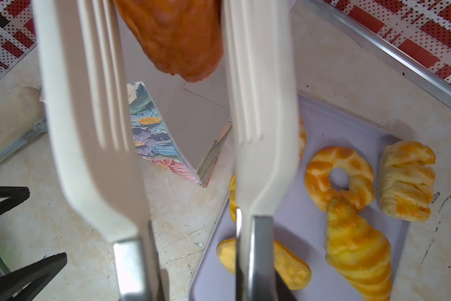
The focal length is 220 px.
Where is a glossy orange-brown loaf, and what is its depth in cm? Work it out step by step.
Location: (357, 244)
Edge pixels: (340, 274), (381, 232)
Span in pixels = sqrt((381 - 340)^2 + (274 - 232)^2) = 59 px
True span: about 7.6 cm
Depth = focal length * true span / span in pixels = 220 * 7.6 / 59 = 28.3 cm
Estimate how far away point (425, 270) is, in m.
0.327
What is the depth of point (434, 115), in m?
0.376
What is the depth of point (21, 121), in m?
0.364
